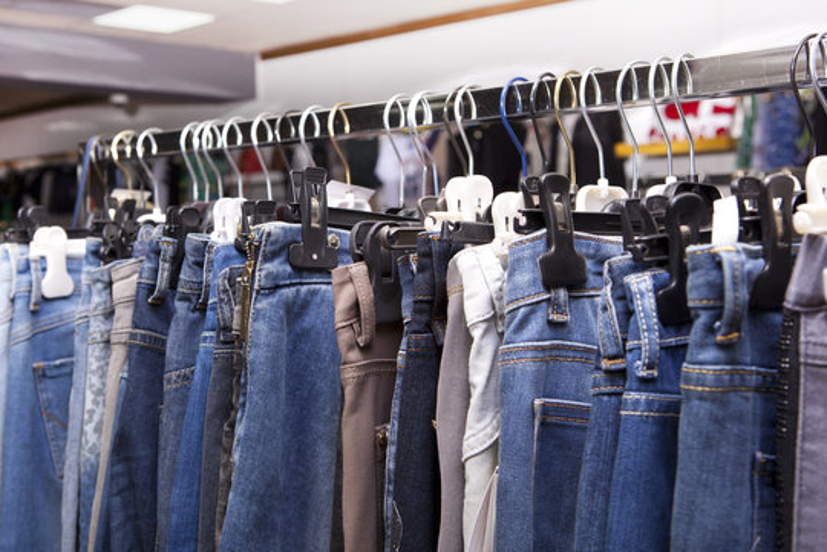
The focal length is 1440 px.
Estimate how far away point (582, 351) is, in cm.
96.4
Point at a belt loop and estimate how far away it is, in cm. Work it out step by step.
Location: (645, 322)
Opposite edges: (640, 275), (651, 377)
Size in pixels = sqrt((651 - 640)^2 + (377 - 275)^2) = 103 px
True size ≈ 6.4 cm
Distance = focal length * true size / size in pixels = 1440 * 6.4 / 103 = 89.5 cm
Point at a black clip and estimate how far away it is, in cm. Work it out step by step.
Location: (774, 243)
Opposite edges: (769, 308), (780, 174)
Size in pixels = sqrt((780 - 769)^2 + (308 - 174)^2) = 134 px
True size ≈ 7.9 cm
Distance = focal length * true size / size in pixels = 1440 * 7.9 / 134 = 84.9 cm
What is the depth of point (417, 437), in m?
1.028
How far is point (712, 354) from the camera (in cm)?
83.8
